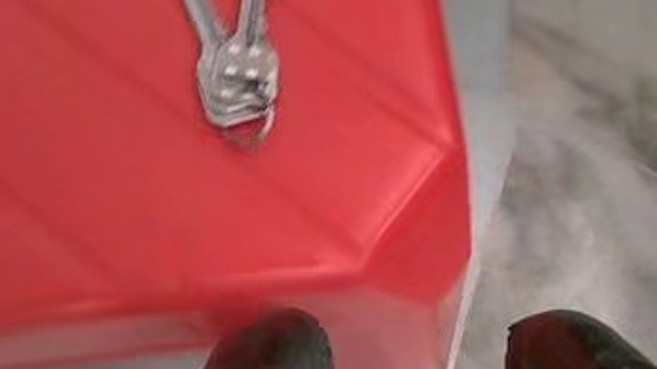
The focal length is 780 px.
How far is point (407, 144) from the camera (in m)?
0.235
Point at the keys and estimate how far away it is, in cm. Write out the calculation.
Pixel: (235, 54)
Opposite edges: (198, 65), (275, 51)
Size in the image = √((275 - 198)² + (65 - 51)²) = 78 px
Real size ≈ 2.4 cm
Distance = focal length · real size / size in the image = 780 · 2.4 / 78 = 24.0 cm
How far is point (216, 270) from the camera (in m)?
0.224
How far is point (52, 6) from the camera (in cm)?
23.9
